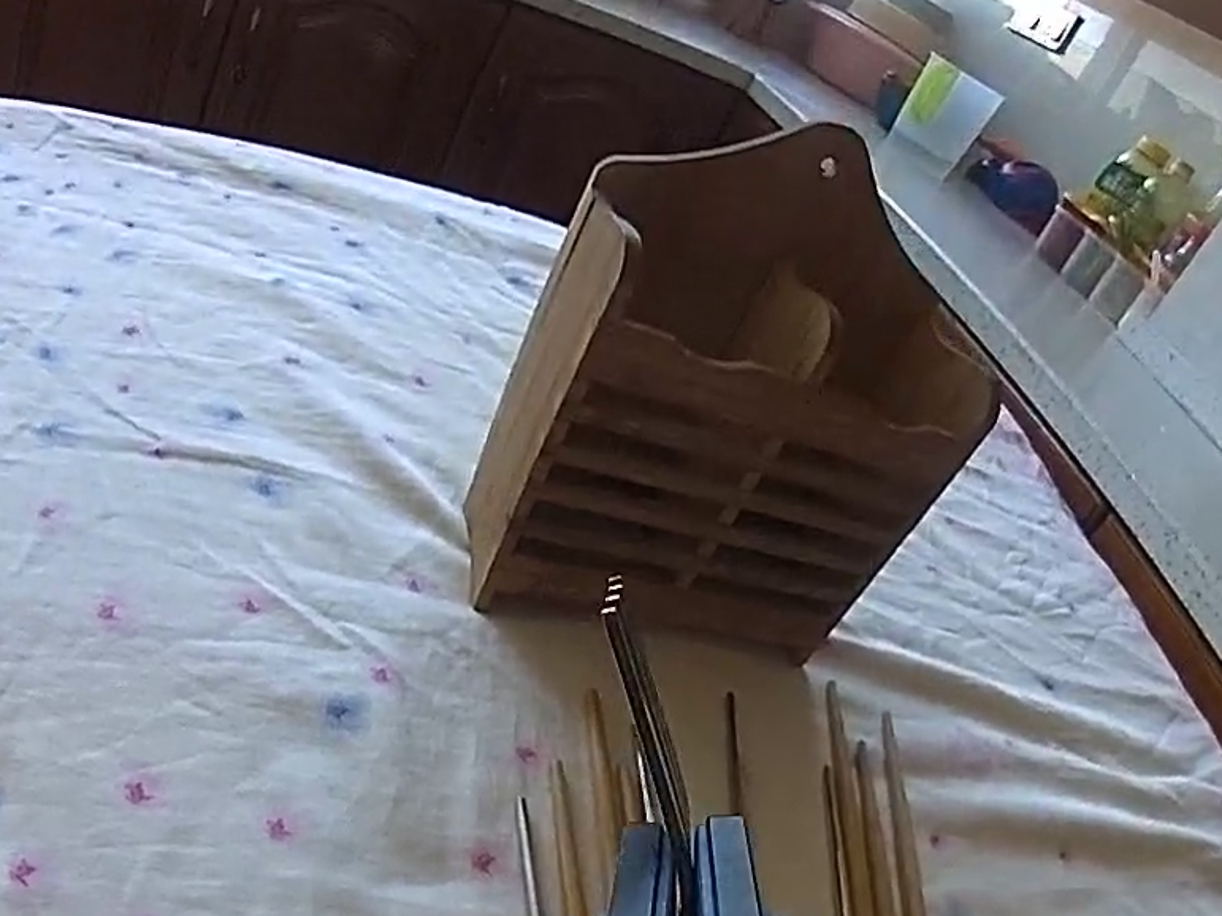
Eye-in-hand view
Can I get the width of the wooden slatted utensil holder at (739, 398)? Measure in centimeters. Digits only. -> 15.1
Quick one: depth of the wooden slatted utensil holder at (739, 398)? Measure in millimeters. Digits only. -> 291
